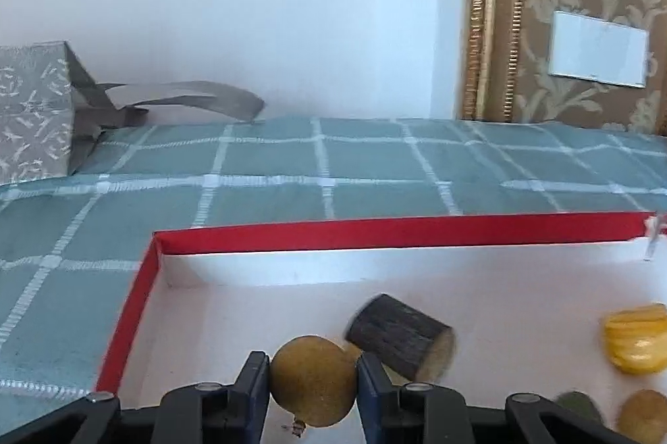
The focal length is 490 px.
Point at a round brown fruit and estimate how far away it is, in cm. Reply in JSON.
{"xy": [313, 381], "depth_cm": 13.2}
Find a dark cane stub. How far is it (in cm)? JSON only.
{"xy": [401, 346], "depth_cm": 17.9}
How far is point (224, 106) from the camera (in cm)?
51.9
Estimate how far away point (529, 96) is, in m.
0.60
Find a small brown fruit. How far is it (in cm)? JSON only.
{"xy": [646, 417], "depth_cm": 15.5}
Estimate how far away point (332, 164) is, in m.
0.42
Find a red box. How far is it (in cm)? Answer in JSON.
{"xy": [384, 229], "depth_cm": 26.2}
